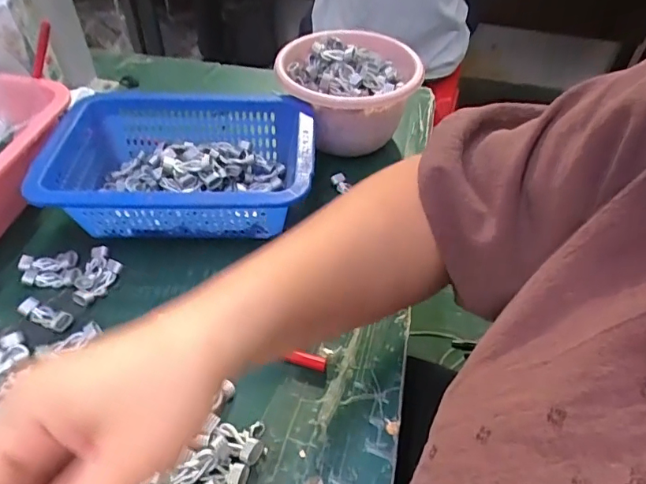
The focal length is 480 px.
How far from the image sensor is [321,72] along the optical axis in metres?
0.478

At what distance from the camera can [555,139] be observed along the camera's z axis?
0.238 meters

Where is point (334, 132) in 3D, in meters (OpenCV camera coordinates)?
(0.012, -0.109, 0.484)

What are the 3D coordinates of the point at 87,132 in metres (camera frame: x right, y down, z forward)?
(-0.212, -0.098, 0.445)

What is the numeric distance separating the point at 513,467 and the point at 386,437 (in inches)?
5.84

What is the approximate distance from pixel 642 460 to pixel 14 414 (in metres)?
0.210

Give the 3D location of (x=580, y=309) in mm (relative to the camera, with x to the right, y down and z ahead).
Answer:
(104, 27, 193)

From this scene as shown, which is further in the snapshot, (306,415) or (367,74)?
(367,74)

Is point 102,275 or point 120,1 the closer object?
point 102,275

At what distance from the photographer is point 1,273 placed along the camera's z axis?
1.327 feet

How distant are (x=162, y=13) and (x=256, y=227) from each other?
4.746 ft

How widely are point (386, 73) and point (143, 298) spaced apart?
0.313m

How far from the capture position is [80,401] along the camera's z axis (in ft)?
0.581

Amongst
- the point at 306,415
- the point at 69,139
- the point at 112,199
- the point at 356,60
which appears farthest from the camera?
the point at 356,60

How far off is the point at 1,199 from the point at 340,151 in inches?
12.11

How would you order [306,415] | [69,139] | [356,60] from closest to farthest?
1. [306,415]
2. [69,139]
3. [356,60]

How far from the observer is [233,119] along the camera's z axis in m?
0.469

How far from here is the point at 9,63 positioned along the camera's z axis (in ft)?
1.663

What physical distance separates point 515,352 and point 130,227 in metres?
0.327

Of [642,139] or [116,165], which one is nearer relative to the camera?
[642,139]

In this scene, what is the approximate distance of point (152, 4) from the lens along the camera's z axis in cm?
148.7

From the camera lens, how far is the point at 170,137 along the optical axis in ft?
1.592

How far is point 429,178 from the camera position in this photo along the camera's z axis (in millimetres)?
287
